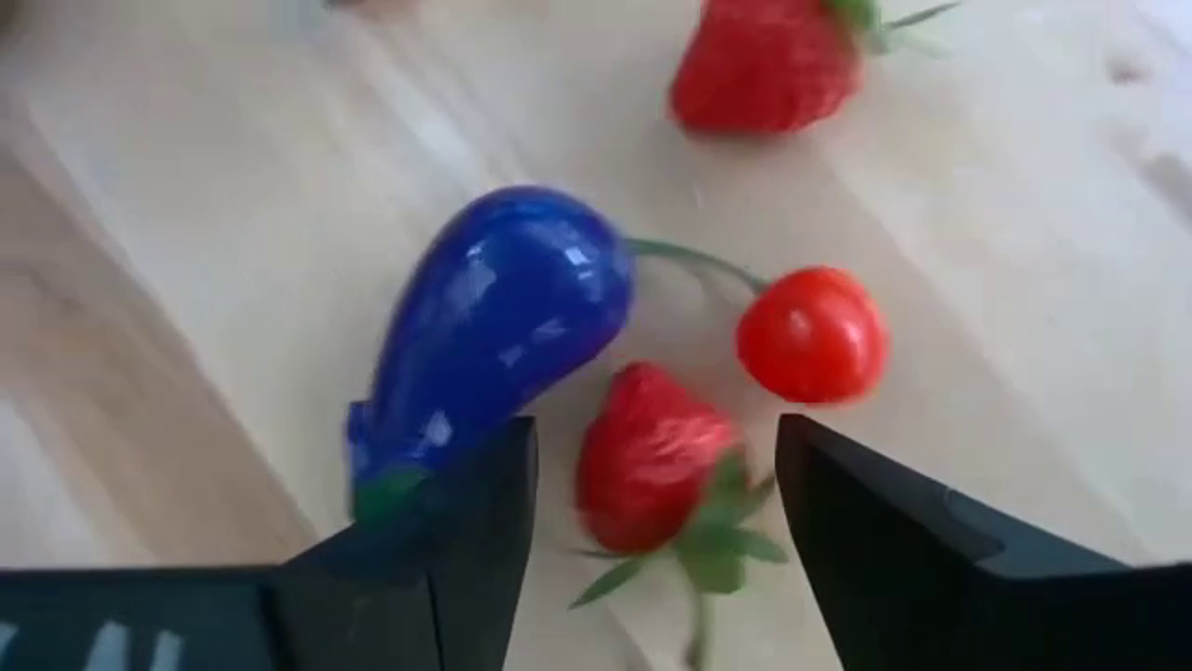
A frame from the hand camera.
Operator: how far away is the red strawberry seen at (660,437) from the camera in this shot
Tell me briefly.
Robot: Close to 10.6 cm.
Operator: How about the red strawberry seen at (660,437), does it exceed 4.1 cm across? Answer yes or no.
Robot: no
